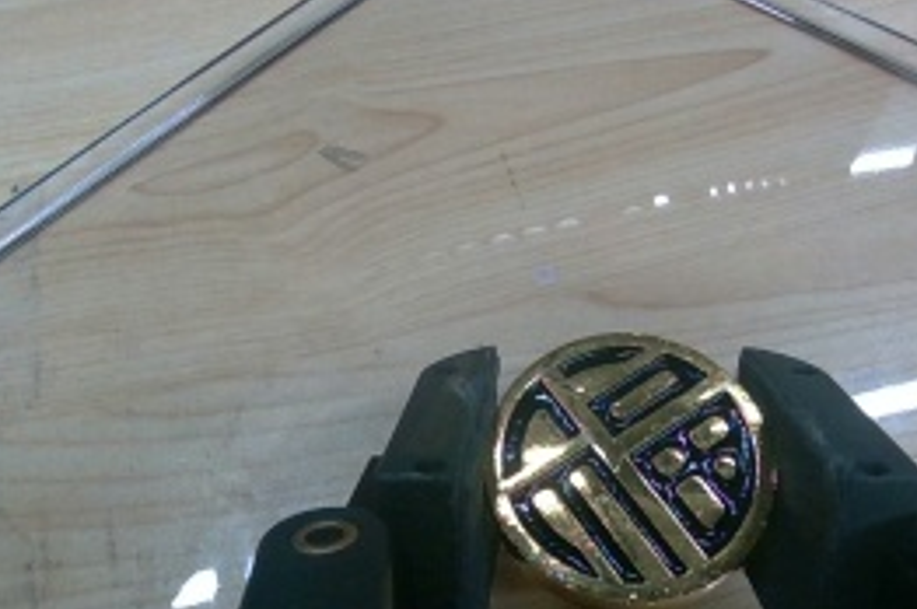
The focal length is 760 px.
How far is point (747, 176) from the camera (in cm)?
14.9
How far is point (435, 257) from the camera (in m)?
0.14
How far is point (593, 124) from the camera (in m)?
0.16
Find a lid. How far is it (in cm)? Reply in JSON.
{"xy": [334, 253], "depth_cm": 14.1}
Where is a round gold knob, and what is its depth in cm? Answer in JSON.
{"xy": [628, 470], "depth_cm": 7.3}
